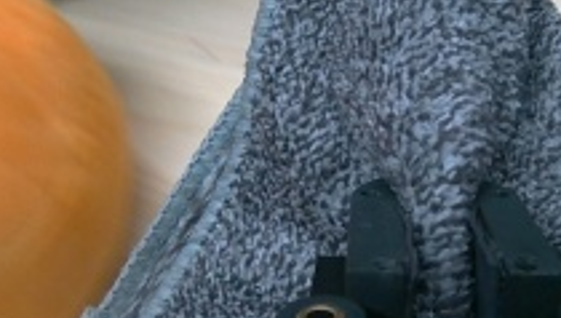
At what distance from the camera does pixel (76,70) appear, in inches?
Somewhere near 8.5 inches.
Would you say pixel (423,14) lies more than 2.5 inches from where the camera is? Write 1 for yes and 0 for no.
1
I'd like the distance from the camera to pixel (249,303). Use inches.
About 4.4 inches from the camera.
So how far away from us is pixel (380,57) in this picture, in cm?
Pixel (380,57) sits about 10.5 centimetres away.
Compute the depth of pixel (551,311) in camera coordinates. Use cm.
Approximately 7.0 centimetres.
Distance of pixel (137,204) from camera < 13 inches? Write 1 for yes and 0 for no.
1
